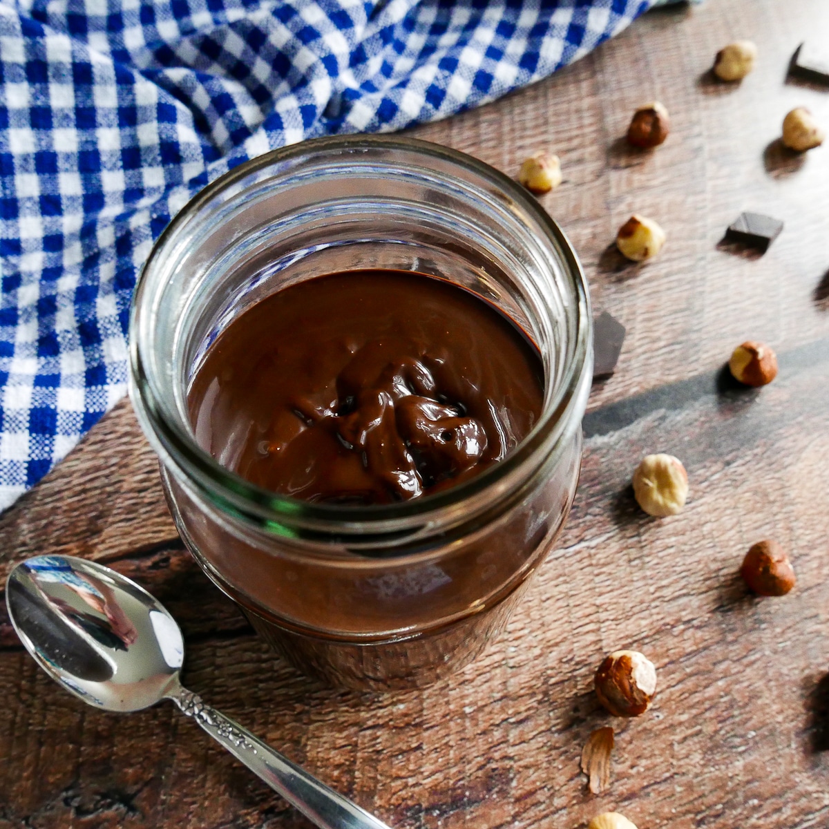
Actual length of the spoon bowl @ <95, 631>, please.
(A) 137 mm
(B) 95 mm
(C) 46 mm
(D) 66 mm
C

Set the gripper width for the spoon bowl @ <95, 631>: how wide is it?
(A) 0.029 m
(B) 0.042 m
A

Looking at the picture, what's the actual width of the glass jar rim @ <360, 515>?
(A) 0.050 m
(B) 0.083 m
B

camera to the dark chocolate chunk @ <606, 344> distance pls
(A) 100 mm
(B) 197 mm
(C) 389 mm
C

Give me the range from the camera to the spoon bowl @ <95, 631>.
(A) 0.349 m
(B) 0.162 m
A

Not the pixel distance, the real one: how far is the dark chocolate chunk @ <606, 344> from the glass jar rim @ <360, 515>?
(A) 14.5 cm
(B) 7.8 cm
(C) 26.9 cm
A

